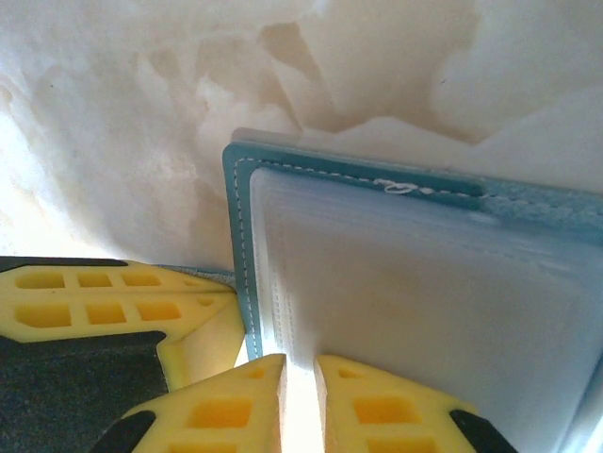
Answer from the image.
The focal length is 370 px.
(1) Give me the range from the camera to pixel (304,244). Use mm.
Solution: About 83 mm from the camera.
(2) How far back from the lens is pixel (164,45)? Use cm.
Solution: The camera is 8.9 cm from pixel (164,45).
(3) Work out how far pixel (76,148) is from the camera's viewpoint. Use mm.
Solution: I'd say 131 mm.
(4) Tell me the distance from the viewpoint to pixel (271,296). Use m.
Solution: Maybe 0.097 m.
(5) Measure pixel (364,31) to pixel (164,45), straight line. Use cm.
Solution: It's about 5.2 cm.
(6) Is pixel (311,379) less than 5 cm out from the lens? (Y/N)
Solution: N
